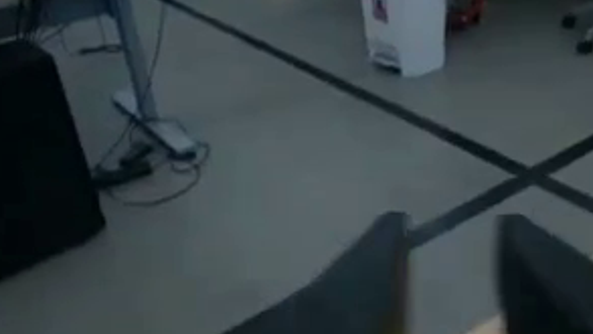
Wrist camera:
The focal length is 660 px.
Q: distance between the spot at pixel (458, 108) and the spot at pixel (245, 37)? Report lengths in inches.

About 55.8 in.

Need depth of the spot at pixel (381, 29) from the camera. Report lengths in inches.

Looks like 110.2 in.

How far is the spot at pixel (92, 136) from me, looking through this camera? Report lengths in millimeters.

That's 2616 mm.

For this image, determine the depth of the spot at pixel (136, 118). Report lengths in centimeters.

The spot at pixel (136, 118) sits about 266.9 cm away.

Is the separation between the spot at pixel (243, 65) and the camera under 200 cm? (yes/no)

No.

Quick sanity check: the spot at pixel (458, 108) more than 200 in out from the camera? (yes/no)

No.

